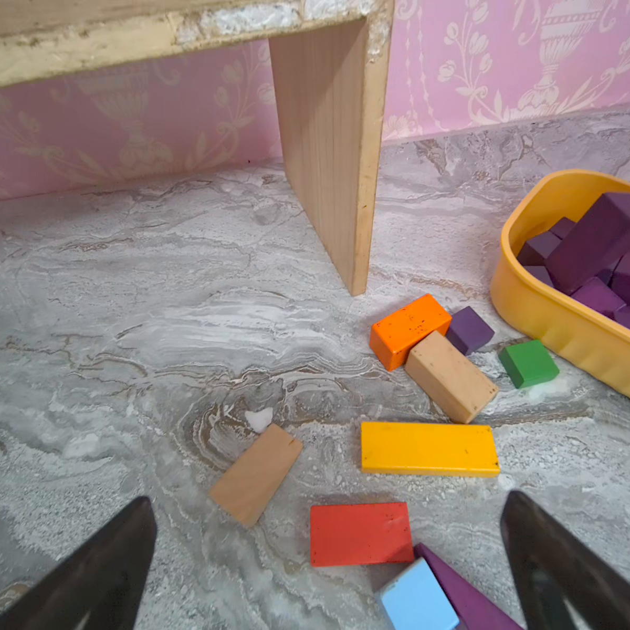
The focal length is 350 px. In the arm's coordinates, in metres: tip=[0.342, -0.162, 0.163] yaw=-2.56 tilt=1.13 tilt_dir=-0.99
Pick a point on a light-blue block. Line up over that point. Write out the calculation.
Light-blue block: pixel (417, 602)
Where the gripper would land: (326, 559)
Offset right in the picture: about 0.046 m
Offset up in the picture: about -0.019 m
Picture right, in the arm's axes = (cos(yaw), sin(yaw)) = (cos(-2.56), sin(-2.56)) = (-0.836, -0.549)
Picture up, in the arm's axes = (-sin(yaw), cos(yaw)) = (0.549, -0.836)
Move = offset right * picture right + offset up * picture up = 0.046 * (-0.836, -0.549) + (-0.019) * (0.549, -0.836) = (-0.049, -0.009) m
Goal = tip + move = (0.342, -0.162) + (-0.049, -0.009) = (0.293, -0.171) m
Length of the move = sqrt((-0.049)^2 + (-0.009)^2) = 0.050 m
Lined up before moving (within 0.02 m)? 0.050 >= 0.02, so no
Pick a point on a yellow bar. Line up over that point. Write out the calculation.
Yellow bar: pixel (430, 448)
Where the gripper would land: (326, 559)
Offset right in the picture: about 0.070 m
Offset up in the picture: about 0.058 m
Picture right, in the arm's axes = (cos(yaw), sin(yaw)) = (cos(-2.56), sin(-2.56)) = (-0.836, -0.549)
Picture up, in the arm's axes = (-sin(yaw), cos(yaw)) = (0.549, -0.836)
Move = offset right * picture right + offset up * picture up = 0.070 * (-0.836, -0.549) + 0.058 * (0.549, -0.836) = (-0.027, -0.087) m
Goal = tip + move = (0.342, -0.162) + (-0.027, -0.087) = (0.315, -0.249) m
Length of the move = sqrt((-0.027)^2 + (-0.087)^2) = 0.091 m
Lined up before moving (within 0.02 m)? 0.091 >= 0.02, so no
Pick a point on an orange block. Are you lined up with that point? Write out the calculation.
Orange block: pixel (408, 327)
Where the gripper would land: (326, 559)
Offset right in the picture: about 0.063 m
Offset up in the picture: about 0.140 m
Picture right, in the arm's axes = (cos(yaw), sin(yaw)) = (cos(-2.56), sin(-2.56)) = (-0.836, -0.549)
Picture up, in the arm's axes = (-sin(yaw), cos(yaw)) = (0.549, -0.836)
Move = offset right * picture right + offset up * picture up = 0.063 * (-0.836, -0.549) + 0.140 * (0.549, -0.836) = (0.024, -0.152) m
Goal = tip + move = (0.342, -0.162) + (0.024, -0.152) = (0.366, -0.314) m
Length of the move = sqrt(0.024^2 + (-0.152)^2) = 0.154 m
Lined up (within 0.02 m)? 0.154 >= 0.02, so no
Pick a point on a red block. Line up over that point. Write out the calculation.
Red block: pixel (361, 534)
Where the gripper would land: (326, 559)
Offset right in the picture: about 0.021 m
Offset up in the picture: about 0.012 m
Picture right, in the arm's axes = (cos(yaw), sin(yaw)) = (cos(-2.56), sin(-2.56)) = (-0.836, -0.549)
Picture up, in the arm's axes = (-sin(yaw), cos(yaw)) = (0.549, -0.836)
Move = offset right * picture right + offset up * picture up = 0.021 * (-0.836, -0.549) + 0.012 * (0.549, -0.836) = (-0.011, -0.022) m
Goal = tip + move = (0.342, -0.162) + (-0.011, -0.022) = (0.331, -0.184) m
Length of the move = sqrt((-0.011)^2 + (-0.022)^2) = 0.025 m
Lined up before moving (within 0.02 m)? 0.025 >= 0.02, so no
